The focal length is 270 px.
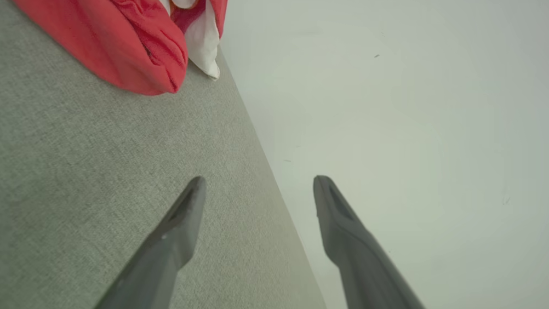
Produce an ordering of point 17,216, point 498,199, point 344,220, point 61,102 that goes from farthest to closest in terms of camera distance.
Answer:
point 498,199 → point 61,102 → point 17,216 → point 344,220

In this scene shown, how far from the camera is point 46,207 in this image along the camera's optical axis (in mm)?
117

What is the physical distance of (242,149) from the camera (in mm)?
372

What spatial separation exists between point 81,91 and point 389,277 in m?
0.180

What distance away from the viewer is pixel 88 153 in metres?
0.144

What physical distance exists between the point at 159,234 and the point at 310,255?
0.832 metres

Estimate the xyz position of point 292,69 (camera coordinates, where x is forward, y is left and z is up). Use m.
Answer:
(0.599, -0.039, 0.184)

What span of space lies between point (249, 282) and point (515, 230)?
2.719ft

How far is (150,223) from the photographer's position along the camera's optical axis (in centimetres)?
17.2

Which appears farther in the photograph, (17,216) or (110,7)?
(110,7)

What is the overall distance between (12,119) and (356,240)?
156mm

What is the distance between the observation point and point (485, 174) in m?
0.668

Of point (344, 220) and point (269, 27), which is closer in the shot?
point (344, 220)

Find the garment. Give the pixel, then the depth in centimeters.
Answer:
(124, 34), 14.4 centimeters

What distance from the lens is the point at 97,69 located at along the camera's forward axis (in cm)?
15.3

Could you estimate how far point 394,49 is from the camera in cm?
56.8

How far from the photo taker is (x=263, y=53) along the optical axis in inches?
23.16

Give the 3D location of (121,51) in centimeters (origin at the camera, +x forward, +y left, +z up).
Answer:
(14.4, 8.4, 5.7)
